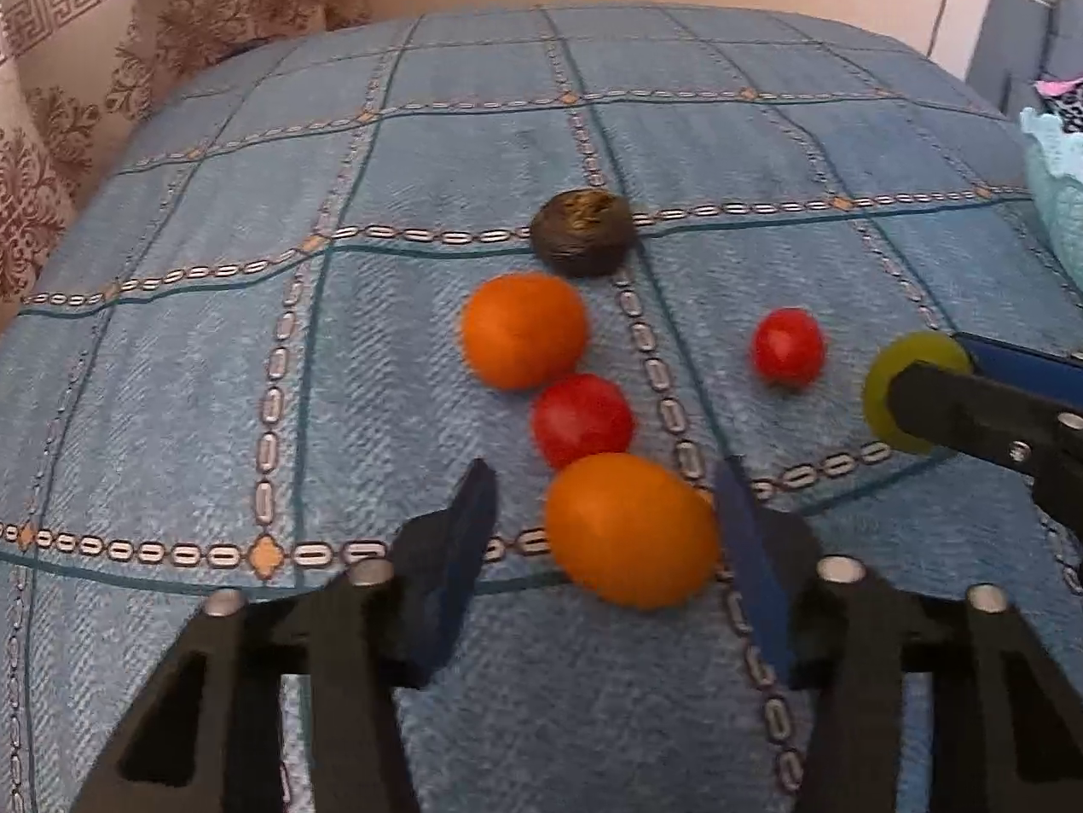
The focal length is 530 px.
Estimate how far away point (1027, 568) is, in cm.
12.2
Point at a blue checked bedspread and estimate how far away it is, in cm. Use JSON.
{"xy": [183, 368], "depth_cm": 15.1}
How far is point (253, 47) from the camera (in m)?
0.442
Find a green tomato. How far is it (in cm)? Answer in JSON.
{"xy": [880, 368], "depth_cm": 12.8}
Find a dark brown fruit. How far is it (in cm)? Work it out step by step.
Position in the image: (583, 232)
Edges: (529, 232), (636, 232)
Size in pixels = 636 - 529 = 107 px
Physical size ~ 4.1 cm
Distance = focal length * physical size / size in pixels = 530 * 4.1 / 107 = 20.3 cm
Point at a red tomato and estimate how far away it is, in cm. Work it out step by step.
Position in the image: (583, 420)
Edges: (531, 431), (629, 404)
Size in pixels = sqrt((629 - 531)**2 + (431 - 404)**2) = 102 px
Physical size ~ 2.8 cm
Distance = focal length * physical size / size in pixels = 530 * 2.8 / 102 = 14.5 cm
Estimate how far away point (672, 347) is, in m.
0.179
